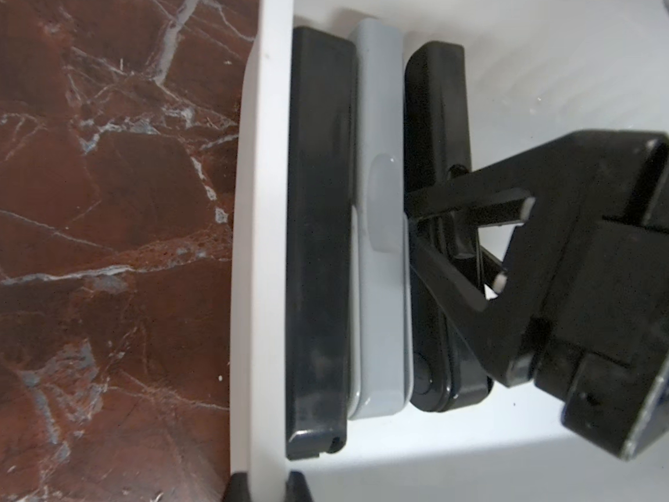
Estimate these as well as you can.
<question>Determine whether point [57, 223] is positioned farther from the camera than point [190, 214].</question>
<answer>no</answer>
<question>Depth ordering question: point [633, 401] in front of point [125, 61] relative to the camera?</question>
<answer>yes</answer>
<question>Point [620, 149] — depth, in cm? Answer in a sentence.</question>
<answer>I'd say 10.9 cm.</answer>
<question>At what distance from the camera does point [95, 495] appear, in cm? Tell me briefly.</question>
<answer>Approximately 12.2 cm.</answer>
<question>Depth reading at point [578, 330], in cm? Tell me briefly.</question>
<answer>10.8 cm or so.</answer>
